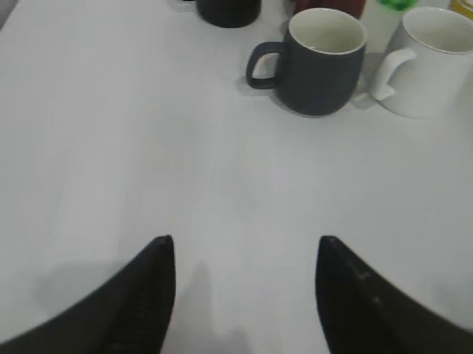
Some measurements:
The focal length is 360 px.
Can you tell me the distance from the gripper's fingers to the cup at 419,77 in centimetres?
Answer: 32.8 centimetres
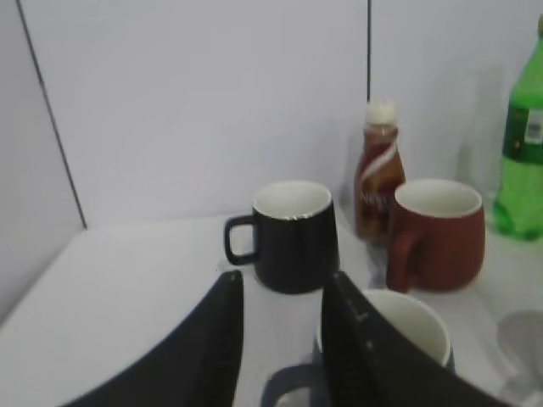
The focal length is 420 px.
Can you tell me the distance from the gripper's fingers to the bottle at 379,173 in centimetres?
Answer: 35.1 centimetres
